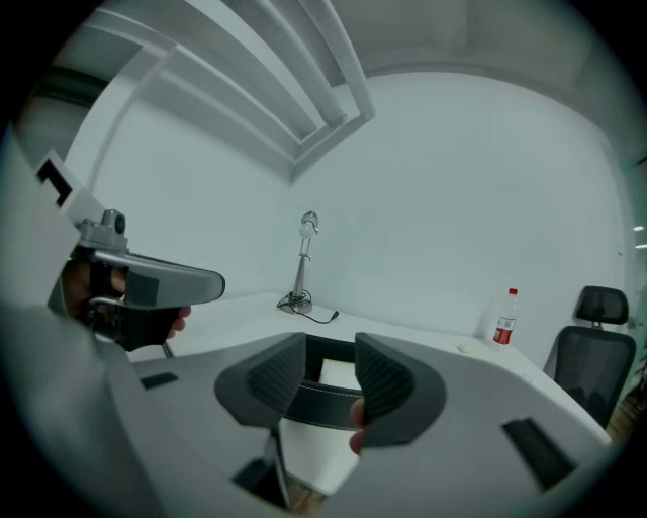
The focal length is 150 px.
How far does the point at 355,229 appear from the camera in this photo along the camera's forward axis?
2.385 ft

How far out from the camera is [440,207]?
552 mm

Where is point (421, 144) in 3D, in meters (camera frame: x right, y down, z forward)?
(0.478, -0.569, 0.592)

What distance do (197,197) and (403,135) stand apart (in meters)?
1.031

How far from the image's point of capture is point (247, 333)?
1.327 ft

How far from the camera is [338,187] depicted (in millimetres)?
787

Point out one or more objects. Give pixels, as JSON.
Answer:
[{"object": "container", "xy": [320, 404]}, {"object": "tissue", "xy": [338, 373]}]

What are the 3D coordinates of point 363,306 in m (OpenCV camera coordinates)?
(0.172, 0.227, 0.677)

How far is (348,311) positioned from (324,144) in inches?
39.90

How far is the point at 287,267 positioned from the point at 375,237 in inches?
21.02

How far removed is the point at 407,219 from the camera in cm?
61.6

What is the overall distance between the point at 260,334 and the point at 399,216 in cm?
71.1

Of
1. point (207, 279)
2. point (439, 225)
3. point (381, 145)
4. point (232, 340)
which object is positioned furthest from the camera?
point (381, 145)

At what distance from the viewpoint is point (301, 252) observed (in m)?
0.669

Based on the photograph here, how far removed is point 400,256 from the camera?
620 millimetres

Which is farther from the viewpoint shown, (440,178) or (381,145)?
(381,145)

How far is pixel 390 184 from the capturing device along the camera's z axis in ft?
2.159

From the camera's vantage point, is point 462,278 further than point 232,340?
Yes
